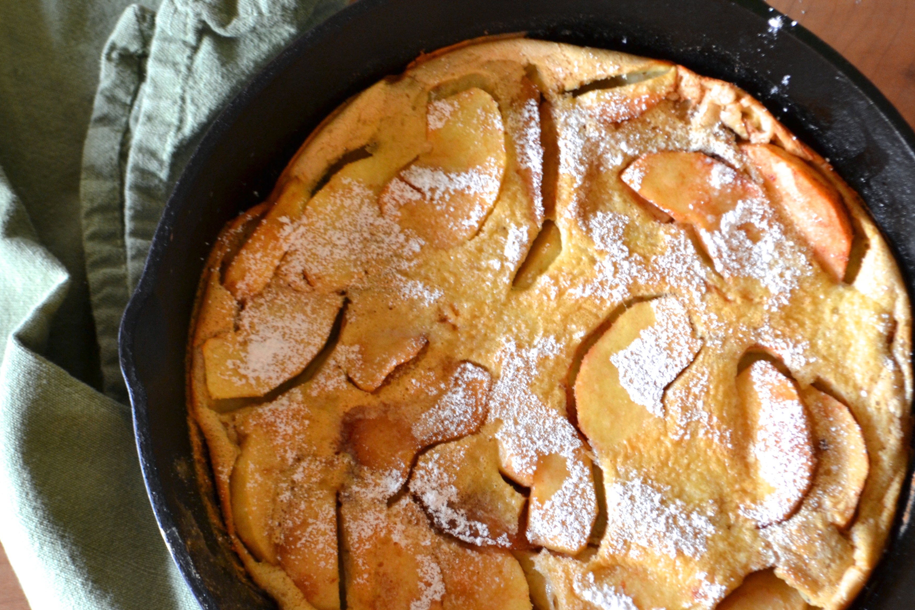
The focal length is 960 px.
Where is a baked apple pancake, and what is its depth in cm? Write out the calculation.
Pixel: (555, 393)
Edge pixels: (205, 271), (891, 515)
Size in pixels = √((891 − 205)² + (515 − 271)²) = 728 px
Physical size ≈ 23.5 cm
Distance from the camera = focal length × physical size / size in pixels = 960 × 23.5 / 728 = 31.0 cm
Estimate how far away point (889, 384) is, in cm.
31.5
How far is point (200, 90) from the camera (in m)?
0.325
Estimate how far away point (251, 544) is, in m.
0.304
